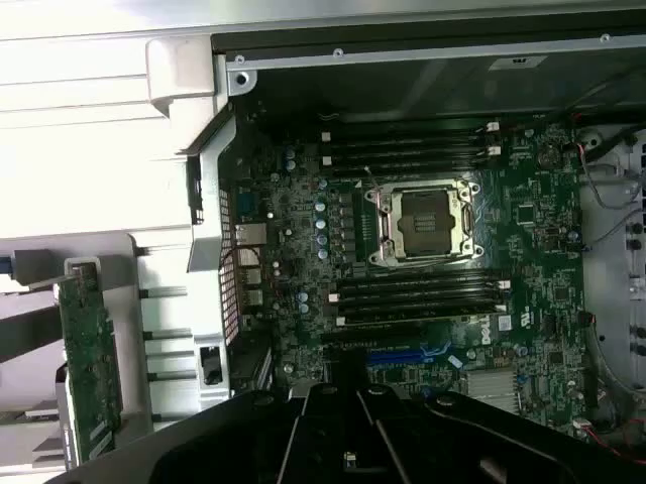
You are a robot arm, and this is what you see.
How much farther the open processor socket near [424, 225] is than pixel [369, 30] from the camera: 15.1 centimetres.
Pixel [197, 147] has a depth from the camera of 21.1 centimetres.
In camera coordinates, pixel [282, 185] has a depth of 35.0 centimetres.
